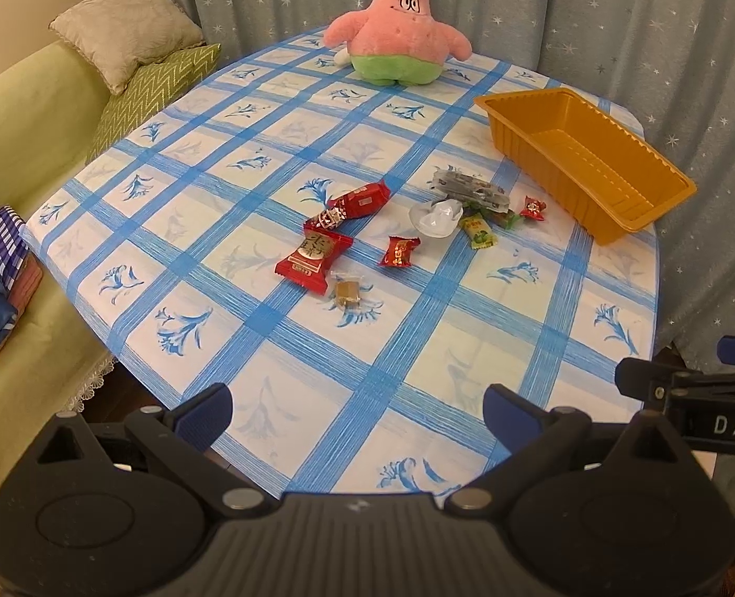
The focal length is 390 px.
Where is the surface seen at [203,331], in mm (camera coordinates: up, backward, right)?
(-30, -329, -147)

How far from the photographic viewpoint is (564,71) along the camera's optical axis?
714mm

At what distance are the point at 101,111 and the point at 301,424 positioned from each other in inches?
52.21

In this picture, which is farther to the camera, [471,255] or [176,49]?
[176,49]

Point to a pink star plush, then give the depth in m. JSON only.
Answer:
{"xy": [396, 24], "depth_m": 0.492}

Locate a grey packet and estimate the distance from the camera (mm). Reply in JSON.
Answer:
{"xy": [470, 189], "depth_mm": 382}

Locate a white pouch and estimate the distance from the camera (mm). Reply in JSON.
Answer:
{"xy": [436, 218], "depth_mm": 370}

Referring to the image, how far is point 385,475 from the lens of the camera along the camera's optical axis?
0.855ft

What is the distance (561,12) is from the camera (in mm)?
604

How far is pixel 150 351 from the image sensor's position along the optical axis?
0.315 meters

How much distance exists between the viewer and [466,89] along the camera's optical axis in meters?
0.605

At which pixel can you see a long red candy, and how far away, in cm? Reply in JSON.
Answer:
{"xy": [359, 203], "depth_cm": 39.6}

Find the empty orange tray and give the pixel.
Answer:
(646, 211)

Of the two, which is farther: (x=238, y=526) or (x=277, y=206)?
(x=277, y=206)

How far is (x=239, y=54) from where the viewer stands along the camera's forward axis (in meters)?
1.112

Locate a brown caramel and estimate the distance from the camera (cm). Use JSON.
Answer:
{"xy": [347, 292], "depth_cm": 34.2}

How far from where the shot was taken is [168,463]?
6.7cm

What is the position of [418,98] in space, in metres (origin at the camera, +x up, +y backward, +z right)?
(0.325, -0.572, 0.084)

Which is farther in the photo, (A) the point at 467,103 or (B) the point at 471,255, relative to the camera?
(A) the point at 467,103

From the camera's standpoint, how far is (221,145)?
49.9 centimetres

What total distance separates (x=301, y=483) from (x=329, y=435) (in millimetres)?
43

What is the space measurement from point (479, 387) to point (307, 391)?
13.8 centimetres

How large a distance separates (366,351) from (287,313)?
0.079 m
